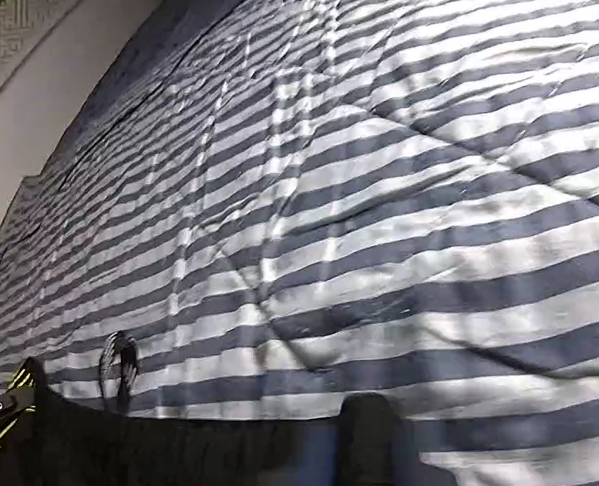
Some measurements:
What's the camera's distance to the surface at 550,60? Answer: 148 mm
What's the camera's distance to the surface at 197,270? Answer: 209 mm
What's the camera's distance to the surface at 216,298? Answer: 189 mm
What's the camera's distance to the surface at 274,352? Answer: 152 mm
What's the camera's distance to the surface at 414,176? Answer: 156 mm
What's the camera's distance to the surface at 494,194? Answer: 131 mm
